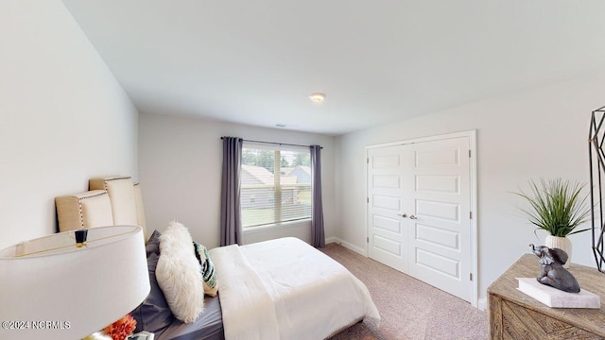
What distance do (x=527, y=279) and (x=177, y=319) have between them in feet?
7.30

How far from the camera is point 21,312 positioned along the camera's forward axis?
443 millimetres

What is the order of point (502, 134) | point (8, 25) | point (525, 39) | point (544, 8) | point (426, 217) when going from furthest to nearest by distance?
point (426, 217), point (502, 134), point (525, 39), point (544, 8), point (8, 25)

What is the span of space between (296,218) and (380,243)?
1.60 m

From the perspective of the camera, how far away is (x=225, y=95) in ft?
7.40

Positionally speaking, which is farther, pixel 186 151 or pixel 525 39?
pixel 186 151

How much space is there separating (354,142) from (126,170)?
11.4ft

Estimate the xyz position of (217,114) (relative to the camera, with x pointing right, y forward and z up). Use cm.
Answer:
(-118, 297, 77)

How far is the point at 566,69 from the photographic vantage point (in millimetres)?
1699

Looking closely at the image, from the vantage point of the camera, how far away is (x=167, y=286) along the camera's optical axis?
1.42m

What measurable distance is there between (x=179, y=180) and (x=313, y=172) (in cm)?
231

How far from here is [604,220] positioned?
179 cm

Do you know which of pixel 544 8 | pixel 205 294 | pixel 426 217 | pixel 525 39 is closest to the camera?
pixel 544 8

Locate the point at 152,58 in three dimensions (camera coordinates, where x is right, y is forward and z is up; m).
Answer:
(-1.07, 1.53, 0.80)

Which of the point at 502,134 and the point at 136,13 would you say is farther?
the point at 502,134

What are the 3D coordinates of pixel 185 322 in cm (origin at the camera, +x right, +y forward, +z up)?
(-77, 140, -100)

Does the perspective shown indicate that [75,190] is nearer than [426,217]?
Yes

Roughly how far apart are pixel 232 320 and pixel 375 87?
2242 millimetres

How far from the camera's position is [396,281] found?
2992 millimetres

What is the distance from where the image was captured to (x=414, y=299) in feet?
8.45

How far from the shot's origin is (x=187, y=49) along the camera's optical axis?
1.42 m

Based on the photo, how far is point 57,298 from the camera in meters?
0.47

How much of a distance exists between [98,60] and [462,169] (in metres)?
3.59
